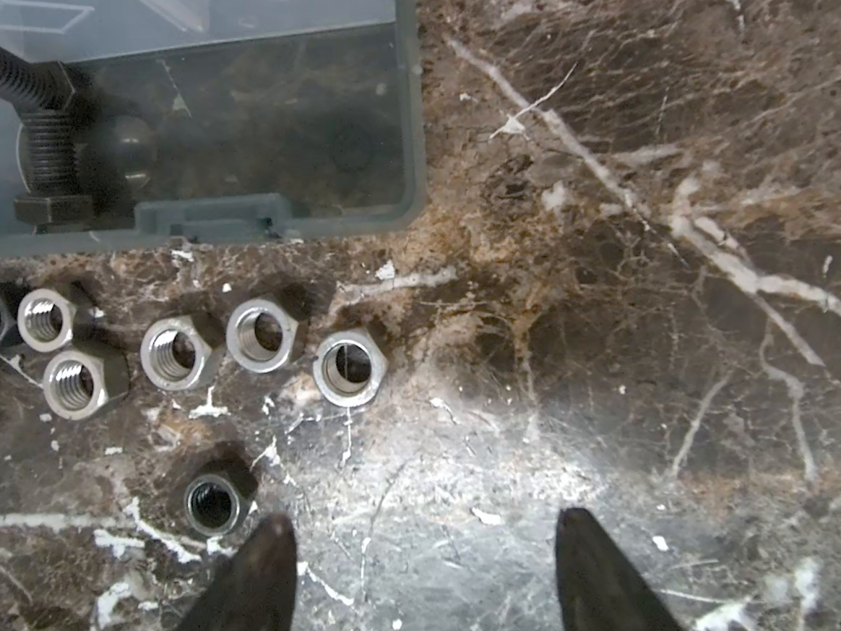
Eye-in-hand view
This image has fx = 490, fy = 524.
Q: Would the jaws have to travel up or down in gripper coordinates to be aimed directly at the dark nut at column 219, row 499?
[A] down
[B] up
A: A
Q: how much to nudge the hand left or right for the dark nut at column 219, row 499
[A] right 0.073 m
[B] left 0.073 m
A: B
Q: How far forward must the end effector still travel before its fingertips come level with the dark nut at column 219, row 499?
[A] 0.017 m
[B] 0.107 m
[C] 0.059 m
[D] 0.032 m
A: C
